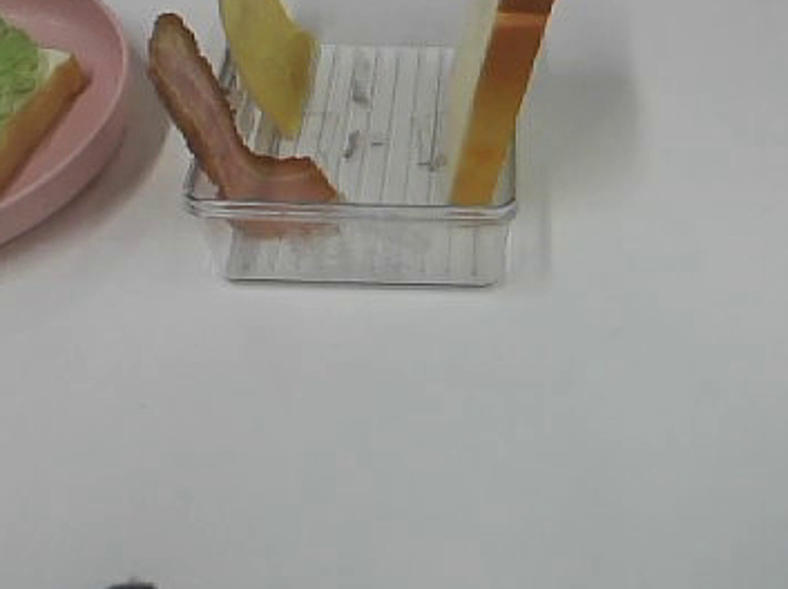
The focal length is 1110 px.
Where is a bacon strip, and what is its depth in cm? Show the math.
Pixel: (244, 175)
Endpoints: (147, 48), (290, 202)
Size in pixels = sqrt((290 - 147)^2 + (202 - 48)^2) = 210 px
Actual size ≈ 8.0 cm
Distance from the camera = focal length * actual size / size in pixels = 1110 * 8.0 / 210 = 42.3 cm
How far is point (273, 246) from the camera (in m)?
0.460
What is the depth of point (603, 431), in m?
0.426
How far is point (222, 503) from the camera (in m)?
0.405
